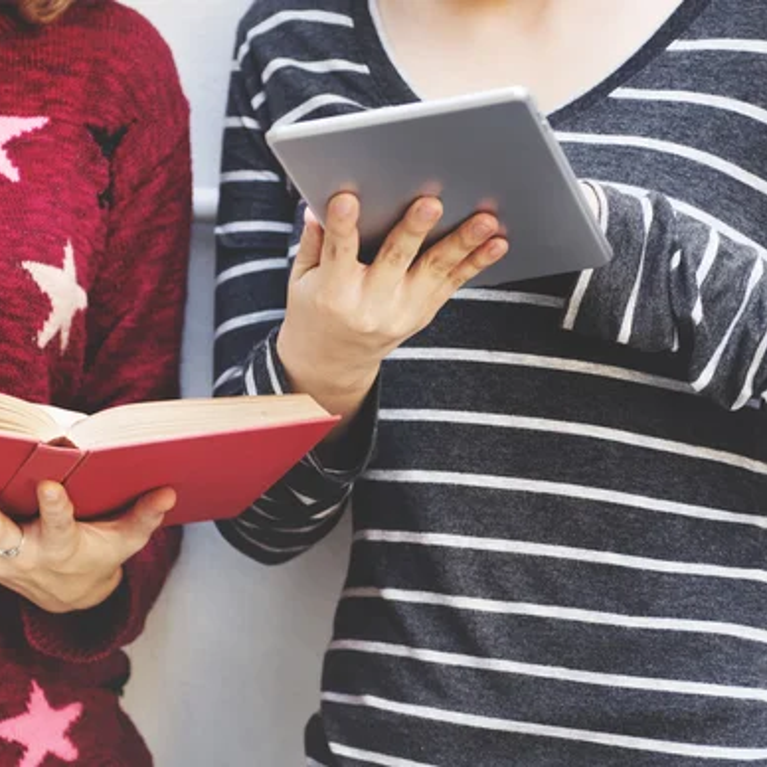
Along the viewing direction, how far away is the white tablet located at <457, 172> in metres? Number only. 1.02
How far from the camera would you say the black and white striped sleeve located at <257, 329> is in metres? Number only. 1.31
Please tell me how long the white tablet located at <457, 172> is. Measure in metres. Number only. 0.18
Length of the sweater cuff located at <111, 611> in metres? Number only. 0.11
